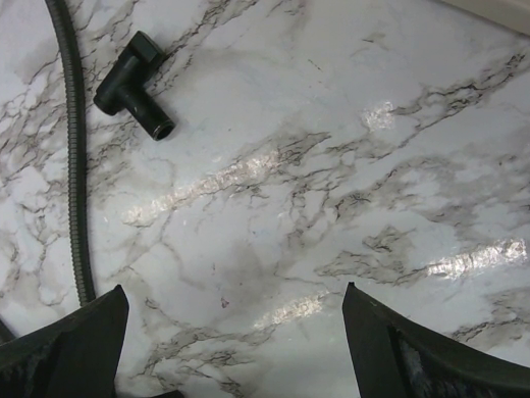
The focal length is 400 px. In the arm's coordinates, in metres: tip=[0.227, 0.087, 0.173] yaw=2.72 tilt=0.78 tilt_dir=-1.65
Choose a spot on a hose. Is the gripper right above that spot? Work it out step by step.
Hose: at (67, 43)
Spot straight below the gripper: (308, 242)
Gap right in the picture ≈ -0.193 m
Gap up in the picture ≈ 0.158 m
Picture right, in the arm's axes = (cos(yaw), sin(yaw)) = (cos(2.72), sin(2.72)) = (-0.912, 0.409)
Picture up, in the arm's axes = (-sin(yaw), cos(yaw)) = (-0.409, -0.912)
Move = gap right × picture right + gap up × picture up = -0.193 × (-0.912, 0.409) + 0.158 × (-0.409, -0.912) = (0.111, -0.223) m
Target = tip + move = (0.227, 0.087) + (0.111, -0.223) = (0.338, -0.136) m
Length of the move = √(0.111² + (-0.223)²) = 0.249 m
Lined up (within 0.02 m)? 0.249 ≥ 0.02, so no
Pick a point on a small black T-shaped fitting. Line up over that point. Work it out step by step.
Small black T-shaped fitting: at (121, 91)
Spot straight below the gripper: (308, 242)
Gap right in the picture ≈ -0.138 m
Gap up in the picture ≈ 0.115 m
Picture right, in the arm's axes = (cos(yaw), sin(yaw)) = (cos(2.72), sin(2.72)) = (-0.912, 0.409)
Picture up, in the arm's axes = (-sin(yaw), cos(yaw)) = (-0.409, -0.912)
Move = gap right × picture right + gap up × picture up = -0.138 × (-0.912, 0.409) + 0.115 × (-0.409, -0.912) = (0.079, -0.161) m
Target = tip + move = (0.227, 0.087) + (0.079, -0.161) = (0.306, -0.074) m
Length of the move = √(0.079² + (-0.161)²) = 0.179 m
Lined up before moving (within 0.02 m)? 0.179 ≥ 0.02, so no
